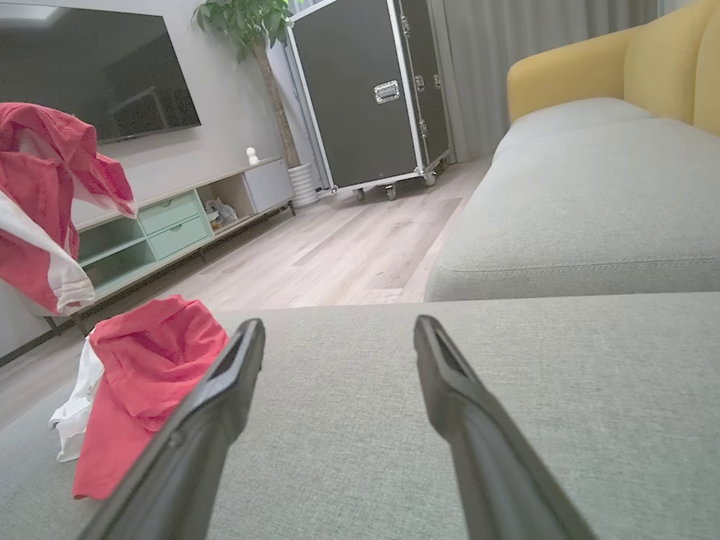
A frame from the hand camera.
Let me know the depth of the black wheeled case @ (371,98).
2.49 m
Say whether the garment @ (4,188) sits closer to the lens than the low cabinet @ (169,226) does.
Yes
Tell me the distance from the viewpoint to point (10,368).
1.55 m
Point (154,190) further away than point (583,460)?
Yes
Point (318,31) is how far from the camera?
2.43 m
Which has more distance from the camera: point (208,159) or point (48,348)?
Point (208,159)
Range to point (382,39)?
2.33 m
